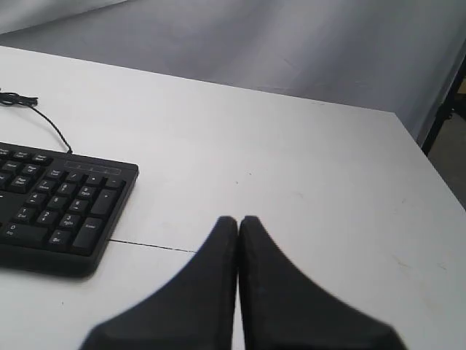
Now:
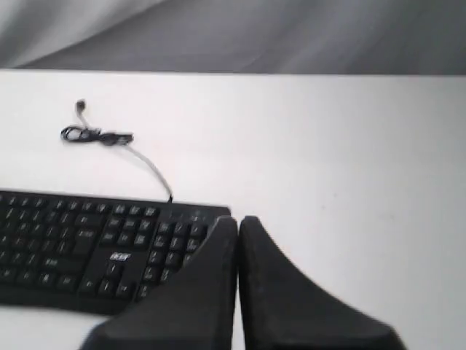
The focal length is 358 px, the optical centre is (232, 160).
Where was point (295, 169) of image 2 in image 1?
[212, 151]
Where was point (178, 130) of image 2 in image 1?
[92, 105]
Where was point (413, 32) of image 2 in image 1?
[327, 85]
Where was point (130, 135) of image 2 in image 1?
[35, 99]
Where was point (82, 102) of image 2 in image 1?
out of view
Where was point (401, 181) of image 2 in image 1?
[312, 172]
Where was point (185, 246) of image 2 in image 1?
[76, 191]
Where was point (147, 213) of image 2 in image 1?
[36, 159]
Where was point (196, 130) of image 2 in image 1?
[113, 108]
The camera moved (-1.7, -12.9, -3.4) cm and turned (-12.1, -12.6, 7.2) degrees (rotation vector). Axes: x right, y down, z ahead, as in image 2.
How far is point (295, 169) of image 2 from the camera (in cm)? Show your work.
Match in image 1: (212, 151)
Lens distortion: small
Corrected for the turn = (212, 151) rotated by (12.1, 12.6, -7.2) degrees = (286, 71)
Disparity in y = 71 − 169 = -98 px
Pixels from centre = 71 − 160 = -89 px
Depth = (focal length × move down − pixels from centre × move ahead) / disparity = (358 × (-12.9) − (-89) × (-3.4)) / (-98) = (-4618.2 − 302.6) / (-98) = -4920.8 / (-98) = 50.2 cm
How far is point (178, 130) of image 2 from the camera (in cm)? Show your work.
Match in image 1: (92, 105)
Lens distortion: small
Corrected for the turn = (92, 105) rotated by (12.1, 12.6, -7.2) degrees = (162, 43)
Disparity in y = 43 − 130 = -87 px
Pixels from centre = 43 − 160 = -117 px
Depth = (focal length × move down − pixels from centre × move ahead) / disparity = (358 × (-12.9) − (-117) × (-3.4)) / (-87) = (-4618.2 − 397.8) / (-87) = -5016 / (-87) = 57.7 cm
